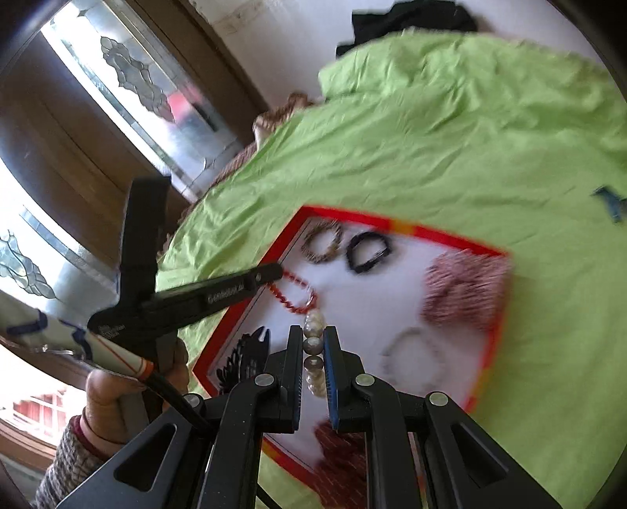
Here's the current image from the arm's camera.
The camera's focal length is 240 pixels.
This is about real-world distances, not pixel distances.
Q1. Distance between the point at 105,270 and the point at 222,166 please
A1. Close to 67 centimetres.

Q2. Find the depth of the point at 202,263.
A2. About 38 centimetres.

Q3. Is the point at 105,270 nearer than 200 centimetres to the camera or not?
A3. Yes.

